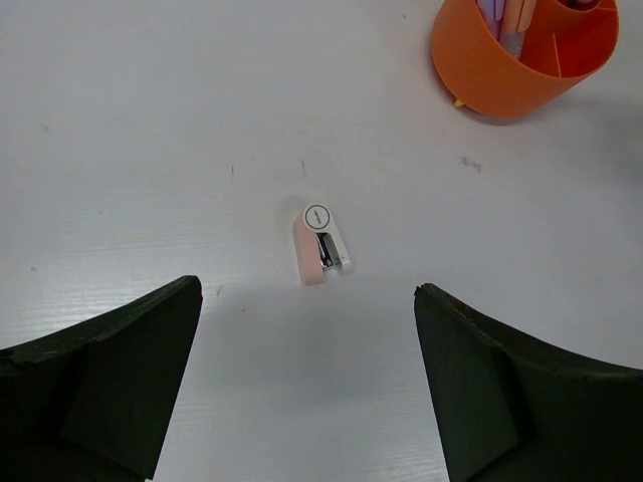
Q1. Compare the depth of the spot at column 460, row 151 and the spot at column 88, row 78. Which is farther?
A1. the spot at column 460, row 151

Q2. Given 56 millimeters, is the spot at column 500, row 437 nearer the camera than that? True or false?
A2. false

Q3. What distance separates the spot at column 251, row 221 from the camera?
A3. 343 millimeters

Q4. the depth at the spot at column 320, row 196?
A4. 361 millimeters

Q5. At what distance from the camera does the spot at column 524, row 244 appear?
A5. 402 millimeters

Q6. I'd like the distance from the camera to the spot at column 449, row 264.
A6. 378 millimeters

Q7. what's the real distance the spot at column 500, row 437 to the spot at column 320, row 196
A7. 297 millimeters

